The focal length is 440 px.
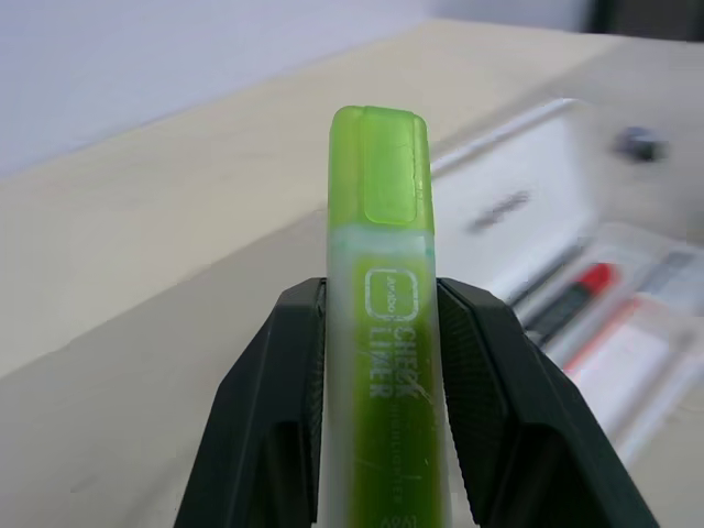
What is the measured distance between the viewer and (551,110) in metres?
0.289

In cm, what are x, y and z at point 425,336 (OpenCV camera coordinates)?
(1.5, 1.5, 9.1)

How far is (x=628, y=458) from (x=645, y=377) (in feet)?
0.147

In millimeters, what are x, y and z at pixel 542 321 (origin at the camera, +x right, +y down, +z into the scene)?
(109, 32, 244)

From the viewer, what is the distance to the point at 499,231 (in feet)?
0.894

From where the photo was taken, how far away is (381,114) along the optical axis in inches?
4.48

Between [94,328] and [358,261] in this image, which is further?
[94,328]

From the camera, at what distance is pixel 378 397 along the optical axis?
8.5 centimetres

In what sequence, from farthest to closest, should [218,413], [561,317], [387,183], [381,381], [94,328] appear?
[94,328] > [561,317] > [387,183] > [381,381] > [218,413]

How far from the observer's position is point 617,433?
20.6 centimetres

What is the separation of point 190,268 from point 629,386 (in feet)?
1.029

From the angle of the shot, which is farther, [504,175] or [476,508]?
[504,175]

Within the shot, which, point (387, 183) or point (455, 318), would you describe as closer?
point (455, 318)

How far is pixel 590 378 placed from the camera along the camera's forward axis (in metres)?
0.225

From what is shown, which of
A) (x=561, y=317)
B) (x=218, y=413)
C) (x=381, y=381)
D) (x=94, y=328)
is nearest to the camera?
(x=218, y=413)

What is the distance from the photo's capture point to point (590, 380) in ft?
0.735

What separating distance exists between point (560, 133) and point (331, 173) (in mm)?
247

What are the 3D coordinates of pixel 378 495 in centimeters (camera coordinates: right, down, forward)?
(0.5, 4.3, 8.0)

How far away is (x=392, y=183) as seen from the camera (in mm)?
107

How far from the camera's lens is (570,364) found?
0.230 metres

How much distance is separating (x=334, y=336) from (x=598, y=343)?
0.684ft

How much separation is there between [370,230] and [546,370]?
49 mm

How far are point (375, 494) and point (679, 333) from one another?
237 millimetres
